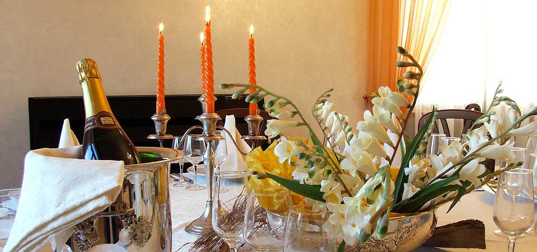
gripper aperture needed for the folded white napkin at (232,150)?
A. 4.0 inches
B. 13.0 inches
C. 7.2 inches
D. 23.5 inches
A
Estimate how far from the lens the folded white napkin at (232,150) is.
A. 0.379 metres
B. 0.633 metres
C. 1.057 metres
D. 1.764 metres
D
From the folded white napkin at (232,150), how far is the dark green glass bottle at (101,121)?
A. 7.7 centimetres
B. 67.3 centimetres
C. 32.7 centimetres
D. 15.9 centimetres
B
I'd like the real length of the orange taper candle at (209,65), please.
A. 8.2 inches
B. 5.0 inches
A
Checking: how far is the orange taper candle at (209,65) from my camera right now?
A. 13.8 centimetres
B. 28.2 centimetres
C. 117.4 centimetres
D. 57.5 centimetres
C
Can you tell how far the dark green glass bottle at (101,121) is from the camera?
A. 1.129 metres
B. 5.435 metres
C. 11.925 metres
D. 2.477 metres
A
